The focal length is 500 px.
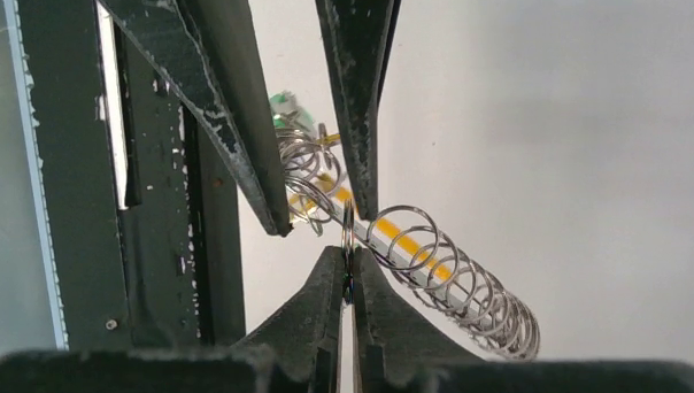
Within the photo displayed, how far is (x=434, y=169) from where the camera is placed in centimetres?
41.4

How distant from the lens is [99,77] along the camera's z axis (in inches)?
15.44

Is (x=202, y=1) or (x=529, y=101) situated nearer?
(x=202, y=1)

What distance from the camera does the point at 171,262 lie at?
42.7 cm

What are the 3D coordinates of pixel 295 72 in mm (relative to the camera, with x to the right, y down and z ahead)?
(-41, -99, 396)

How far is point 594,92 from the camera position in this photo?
40.2 cm

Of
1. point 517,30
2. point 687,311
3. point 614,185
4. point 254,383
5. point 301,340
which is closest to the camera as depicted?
point 254,383

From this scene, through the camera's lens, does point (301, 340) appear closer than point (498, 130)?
Yes

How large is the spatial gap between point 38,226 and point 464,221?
0.362 metres

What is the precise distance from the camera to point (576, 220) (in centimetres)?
42.6

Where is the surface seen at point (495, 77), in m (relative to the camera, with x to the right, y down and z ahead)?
(0.121, -0.096, 0.399)

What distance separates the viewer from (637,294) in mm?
443

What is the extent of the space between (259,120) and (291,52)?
28.9 centimetres

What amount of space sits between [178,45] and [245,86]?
0.022 m

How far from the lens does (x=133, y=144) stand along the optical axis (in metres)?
0.405

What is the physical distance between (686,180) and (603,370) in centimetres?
47.6

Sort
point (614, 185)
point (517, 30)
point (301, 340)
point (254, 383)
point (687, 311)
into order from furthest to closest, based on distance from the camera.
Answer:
1. point (687, 311)
2. point (614, 185)
3. point (517, 30)
4. point (301, 340)
5. point (254, 383)

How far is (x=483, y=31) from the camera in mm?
391

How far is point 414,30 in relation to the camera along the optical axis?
390mm

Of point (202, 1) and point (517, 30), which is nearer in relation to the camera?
point (202, 1)

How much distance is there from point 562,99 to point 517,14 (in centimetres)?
7.8

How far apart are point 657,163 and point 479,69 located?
0.176 m

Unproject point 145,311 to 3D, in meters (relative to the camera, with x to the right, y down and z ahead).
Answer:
(-0.177, 0.102, 0.435)
